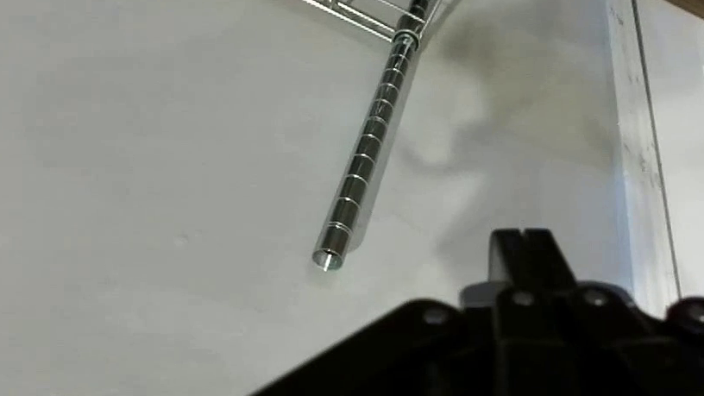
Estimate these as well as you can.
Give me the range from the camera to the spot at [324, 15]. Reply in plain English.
I'd estimate 718 mm.
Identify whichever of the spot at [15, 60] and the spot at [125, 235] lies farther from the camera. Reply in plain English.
the spot at [15, 60]
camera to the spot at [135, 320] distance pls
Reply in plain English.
412 mm or so.
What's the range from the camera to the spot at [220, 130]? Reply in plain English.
I'd estimate 548 mm.
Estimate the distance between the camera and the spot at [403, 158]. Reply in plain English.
613 mm.
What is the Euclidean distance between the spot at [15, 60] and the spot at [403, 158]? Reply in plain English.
332 mm or so.
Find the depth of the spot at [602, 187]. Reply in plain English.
About 713 mm.
